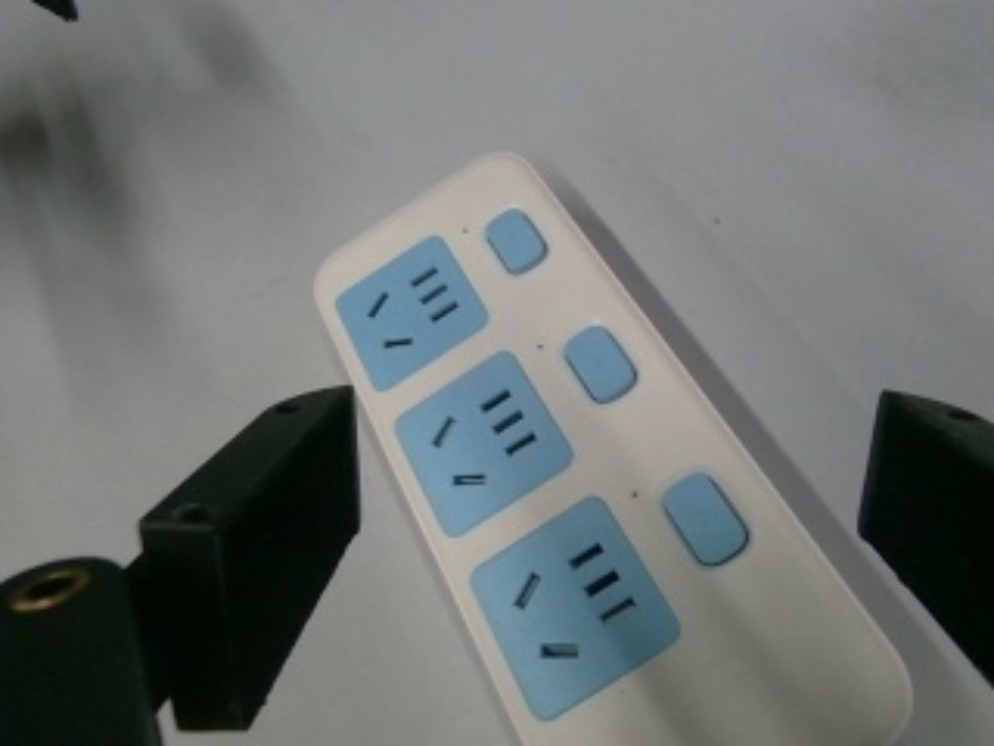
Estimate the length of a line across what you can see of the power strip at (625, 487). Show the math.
True span ≈ 7.0 cm
Edge pixels: (460, 609), (720, 417)
Span in pixels = √((720 − 460)² + (609 − 417)²) = 323 px
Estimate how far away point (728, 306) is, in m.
0.186
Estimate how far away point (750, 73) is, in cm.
21.2
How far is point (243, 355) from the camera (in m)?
0.223
